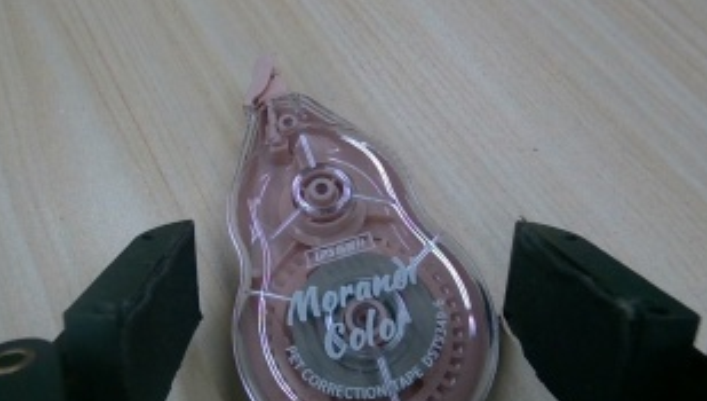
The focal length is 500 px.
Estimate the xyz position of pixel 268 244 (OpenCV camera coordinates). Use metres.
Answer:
(-0.018, 0.009, 0.104)

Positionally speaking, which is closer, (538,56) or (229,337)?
(229,337)

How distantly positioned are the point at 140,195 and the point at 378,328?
2.65 inches

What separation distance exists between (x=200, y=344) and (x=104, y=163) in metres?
0.05

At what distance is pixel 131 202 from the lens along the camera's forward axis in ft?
0.39

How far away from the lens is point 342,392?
91 mm

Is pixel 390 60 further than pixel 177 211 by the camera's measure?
Yes

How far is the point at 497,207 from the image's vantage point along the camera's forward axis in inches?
4.85

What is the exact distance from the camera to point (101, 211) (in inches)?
4.59

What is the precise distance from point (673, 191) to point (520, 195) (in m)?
0.04

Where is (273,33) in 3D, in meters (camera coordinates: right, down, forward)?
(-0.023, -0.048, 0.142)

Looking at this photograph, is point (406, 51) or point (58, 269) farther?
point (406, 51)

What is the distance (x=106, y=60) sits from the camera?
13.5 cm

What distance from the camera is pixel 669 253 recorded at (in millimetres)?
121

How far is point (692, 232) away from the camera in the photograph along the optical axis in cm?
12.4

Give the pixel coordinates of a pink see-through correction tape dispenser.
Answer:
(346, 312)

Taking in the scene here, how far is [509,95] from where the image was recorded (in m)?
0.14

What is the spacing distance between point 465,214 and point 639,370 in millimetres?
62
